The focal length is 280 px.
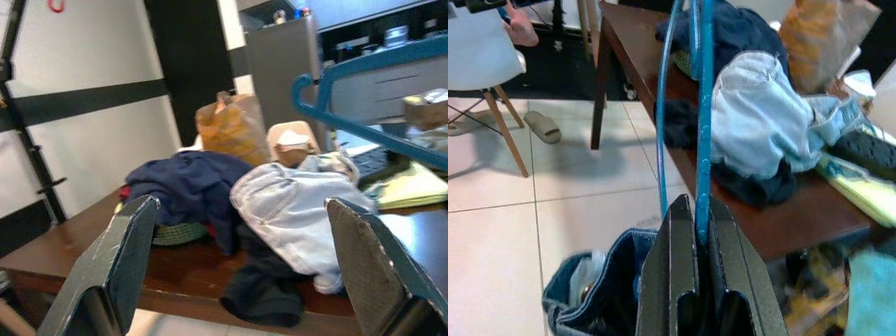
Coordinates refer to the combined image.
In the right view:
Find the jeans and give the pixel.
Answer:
(599, 295)

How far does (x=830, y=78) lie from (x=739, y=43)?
29.9 centimetres

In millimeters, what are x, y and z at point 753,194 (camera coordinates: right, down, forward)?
(117, 46, 402)

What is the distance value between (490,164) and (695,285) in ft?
4.316

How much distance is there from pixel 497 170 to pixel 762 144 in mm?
1120

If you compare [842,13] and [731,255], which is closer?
[731,255]

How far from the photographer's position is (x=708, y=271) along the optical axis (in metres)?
0.076

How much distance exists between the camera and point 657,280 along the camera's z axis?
2.65 inches

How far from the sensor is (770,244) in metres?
0.366

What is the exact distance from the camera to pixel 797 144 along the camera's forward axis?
41.7 centimetres

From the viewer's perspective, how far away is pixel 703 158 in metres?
0.089

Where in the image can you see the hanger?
[705, 140]

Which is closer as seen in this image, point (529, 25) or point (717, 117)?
point (717, 117)

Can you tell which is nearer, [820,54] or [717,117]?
[717,117]

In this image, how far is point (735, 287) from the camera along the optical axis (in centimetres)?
6.5

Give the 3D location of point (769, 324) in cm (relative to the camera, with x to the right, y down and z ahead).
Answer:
(2.1, 3.4, 6.0)

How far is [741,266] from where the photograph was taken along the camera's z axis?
0.229 ft

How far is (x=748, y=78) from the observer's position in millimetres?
413

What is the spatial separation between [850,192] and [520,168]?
108.4cm
